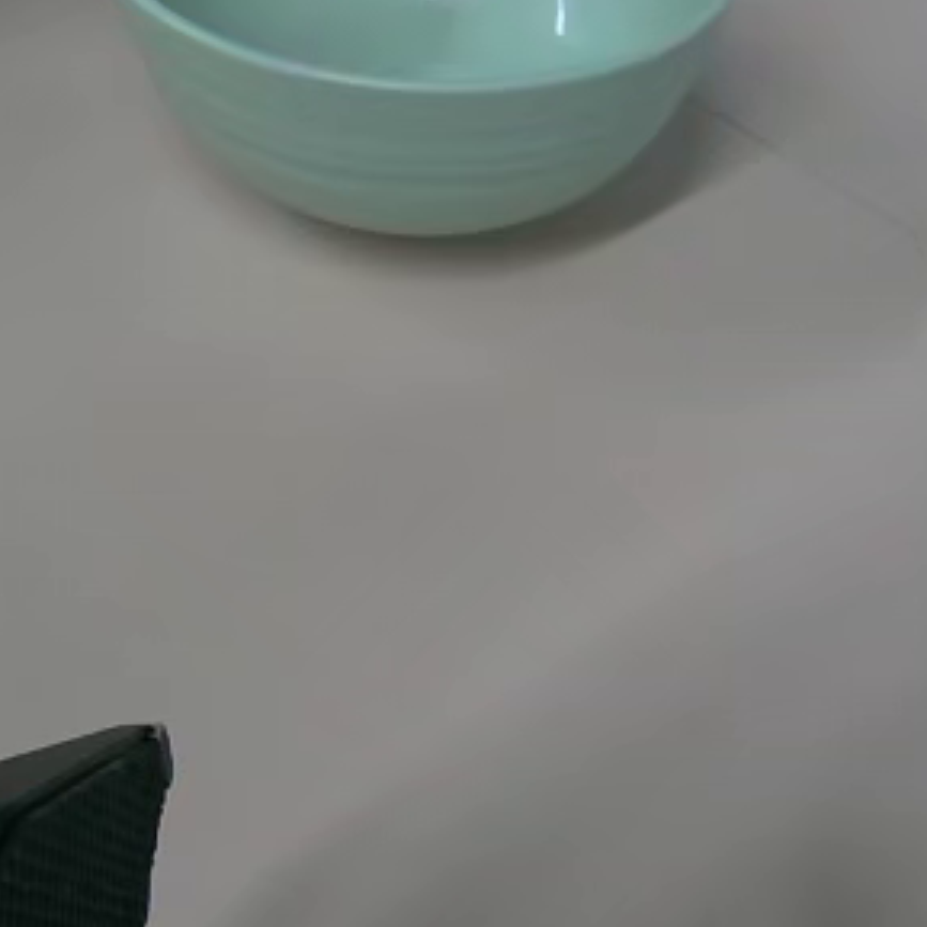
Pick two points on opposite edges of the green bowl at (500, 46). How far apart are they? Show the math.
Physical size ≈ 10.6 cm
Opposite edges: (139, 46), (704, 46)
Apparent size = 704 - 139 = 565 px
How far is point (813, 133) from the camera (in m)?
0.320
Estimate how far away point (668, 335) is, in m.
0.272
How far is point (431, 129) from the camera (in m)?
0.227
